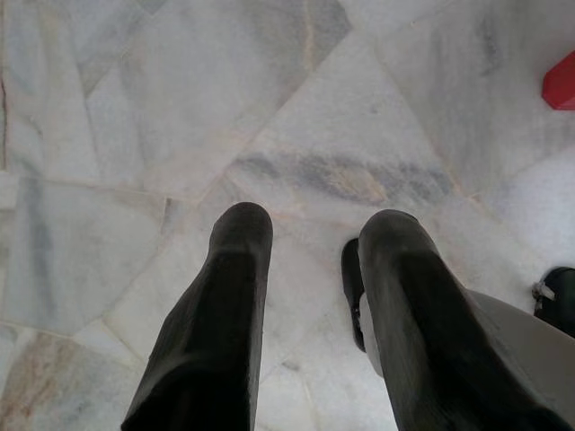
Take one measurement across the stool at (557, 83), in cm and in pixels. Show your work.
True size ≈ 7.1 cm
Opposite edges: (557, 63), (557, 109)
Size in pixels = 109 - 63 = 46 px
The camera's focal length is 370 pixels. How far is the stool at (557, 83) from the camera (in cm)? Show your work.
Depth = focal length * true size / size in pixels = 370 * 7.1 / 46 = 57.1 cm
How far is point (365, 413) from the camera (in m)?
0.631
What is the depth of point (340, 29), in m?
0.647
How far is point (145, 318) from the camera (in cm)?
70.7
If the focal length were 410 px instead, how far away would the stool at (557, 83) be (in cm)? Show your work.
Depth = focal length * true size / size in pixels = 410 * 7.1 / 46 = 63.3 cm
